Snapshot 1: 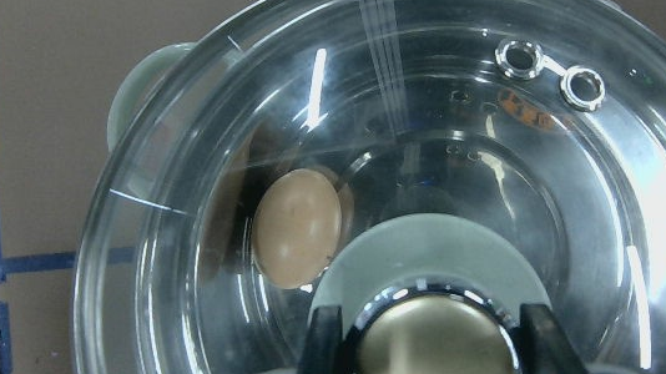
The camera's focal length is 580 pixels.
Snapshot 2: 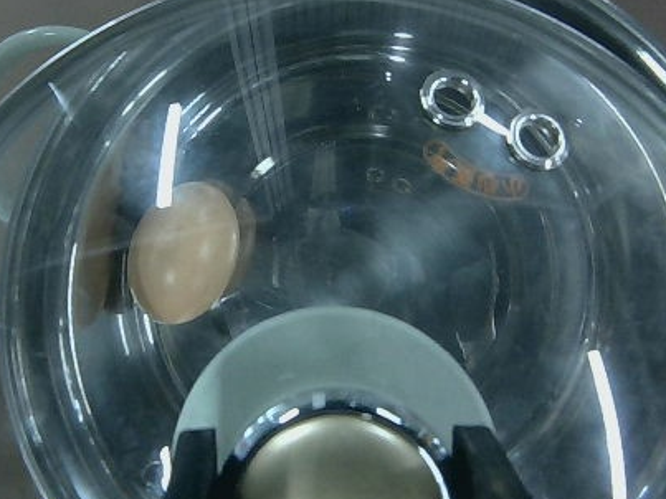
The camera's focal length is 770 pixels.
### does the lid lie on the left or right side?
Left.

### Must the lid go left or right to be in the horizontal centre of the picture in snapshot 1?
Left.

